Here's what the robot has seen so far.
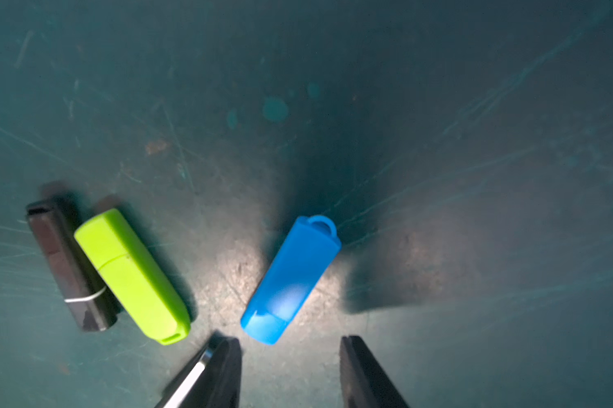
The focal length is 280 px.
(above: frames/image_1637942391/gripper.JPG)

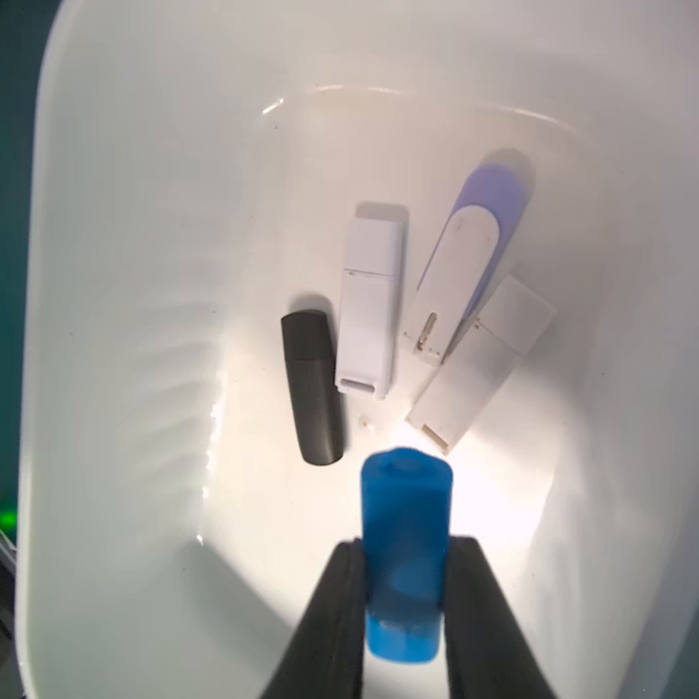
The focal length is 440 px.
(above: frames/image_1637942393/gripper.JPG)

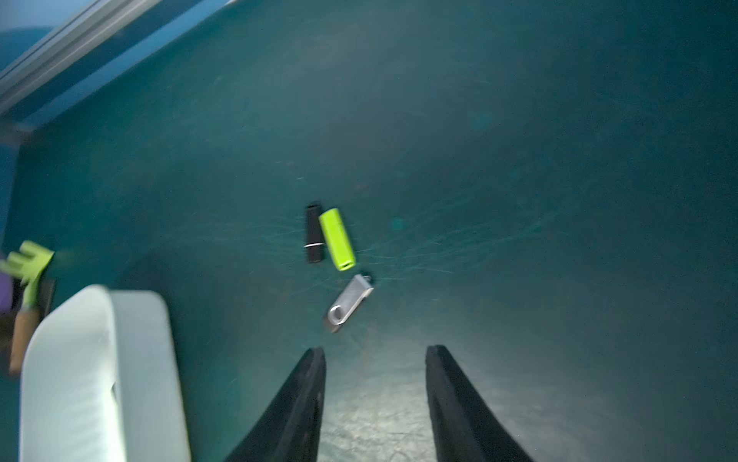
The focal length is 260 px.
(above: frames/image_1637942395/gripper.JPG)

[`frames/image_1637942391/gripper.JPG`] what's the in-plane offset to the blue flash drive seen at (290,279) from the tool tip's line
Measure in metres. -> 0.002m right / 0.021m up
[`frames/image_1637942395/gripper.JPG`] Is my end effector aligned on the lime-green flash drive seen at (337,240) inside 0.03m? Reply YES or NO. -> NO
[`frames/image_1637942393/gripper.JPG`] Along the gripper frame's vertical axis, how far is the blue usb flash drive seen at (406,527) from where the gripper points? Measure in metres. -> 0.019m up
